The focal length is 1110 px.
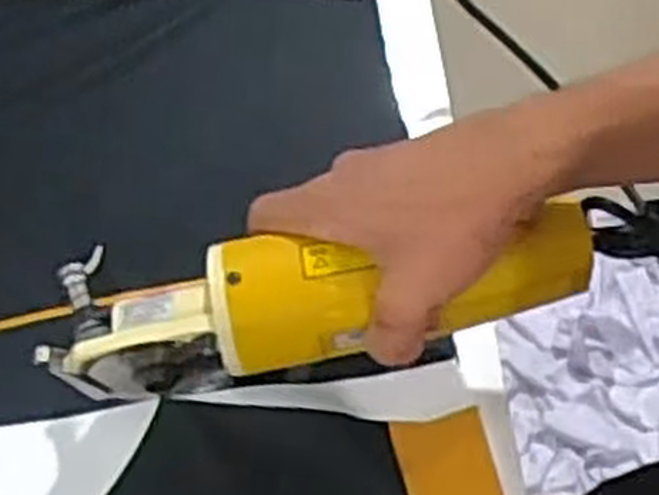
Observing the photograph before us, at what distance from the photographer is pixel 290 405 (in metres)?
0.557

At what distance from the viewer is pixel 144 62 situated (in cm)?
66.6

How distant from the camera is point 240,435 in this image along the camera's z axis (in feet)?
1.795

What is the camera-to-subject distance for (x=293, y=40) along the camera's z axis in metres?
0.676

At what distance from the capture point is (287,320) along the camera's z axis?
489 mm

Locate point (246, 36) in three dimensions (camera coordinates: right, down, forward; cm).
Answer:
(-5.1, -12.9, 67.4)

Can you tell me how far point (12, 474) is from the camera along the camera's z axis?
54.2 centimetres

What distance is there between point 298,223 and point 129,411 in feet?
0.431

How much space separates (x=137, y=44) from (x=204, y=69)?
0.043m

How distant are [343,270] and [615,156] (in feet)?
0.417

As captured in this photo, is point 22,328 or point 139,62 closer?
point 22,328

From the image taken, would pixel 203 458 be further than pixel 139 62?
No

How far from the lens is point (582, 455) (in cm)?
138.3

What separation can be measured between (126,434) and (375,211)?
0.173m

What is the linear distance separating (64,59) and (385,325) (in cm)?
30.3

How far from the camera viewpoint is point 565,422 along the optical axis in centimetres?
138.7

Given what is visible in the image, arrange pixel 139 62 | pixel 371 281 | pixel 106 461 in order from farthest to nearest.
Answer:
pixel 139 62, pixel 106 461, pixel 371 281

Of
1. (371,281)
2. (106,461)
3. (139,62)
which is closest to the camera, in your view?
(371,281)

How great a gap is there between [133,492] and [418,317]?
0.170 m

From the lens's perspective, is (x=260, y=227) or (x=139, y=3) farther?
(x=139, y=3)

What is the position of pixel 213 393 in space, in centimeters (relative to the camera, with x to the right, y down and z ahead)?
(-5.7, 7.1, 55.2)

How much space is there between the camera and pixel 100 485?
53.5 cm

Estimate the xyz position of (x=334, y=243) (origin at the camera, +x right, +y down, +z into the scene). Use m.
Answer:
(0.002, -0.002, 0.490)
